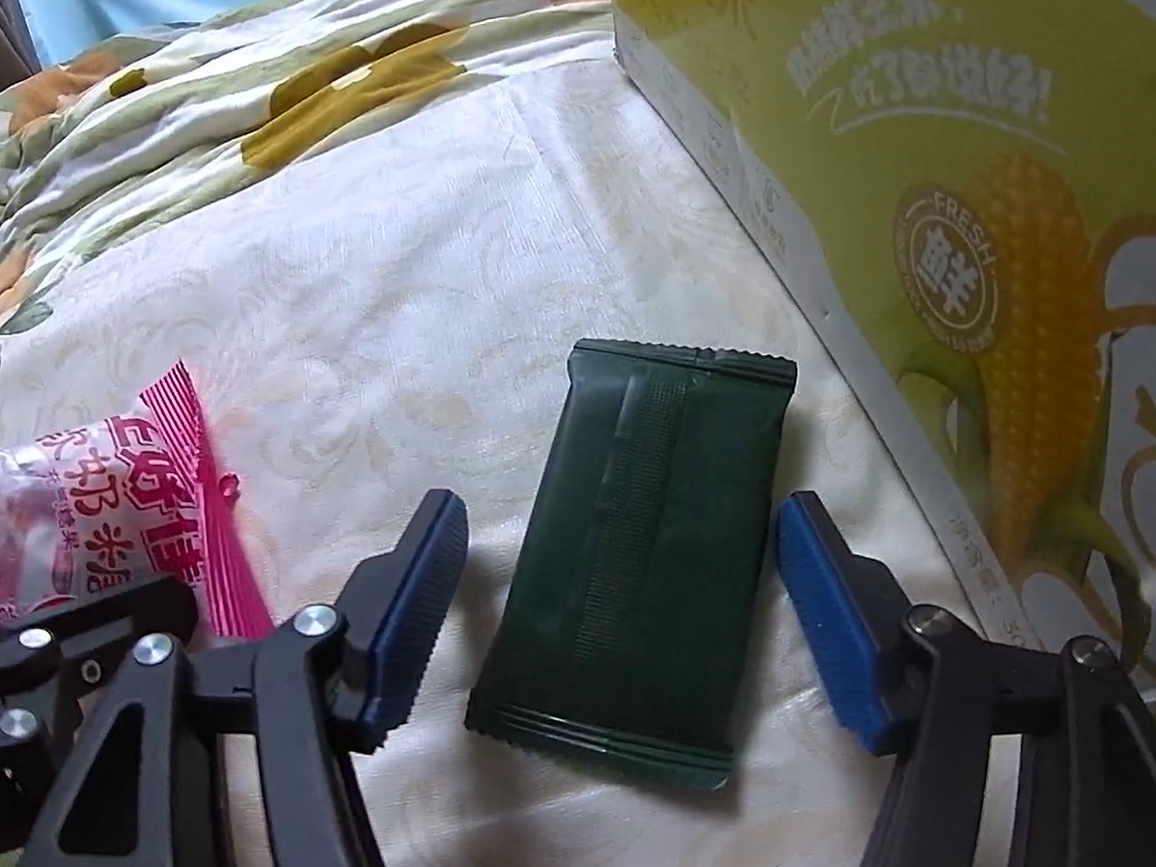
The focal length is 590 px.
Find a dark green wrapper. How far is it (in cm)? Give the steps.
Location: (650, 555)
Endpoints: (523, 539), (762, 578)
Span in the image = √((762 - 523)² + (578 - 539)²) = 242 px
Physical span ≈ 4.8 cm
Depth = focal length × physical span / span in the image = 590 × 4.8 / 242 = 11.7 cm
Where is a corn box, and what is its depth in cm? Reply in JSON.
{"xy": [954, 159], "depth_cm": 7.6}
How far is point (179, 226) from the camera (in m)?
0.205
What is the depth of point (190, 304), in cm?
16.9
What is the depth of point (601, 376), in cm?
13.3
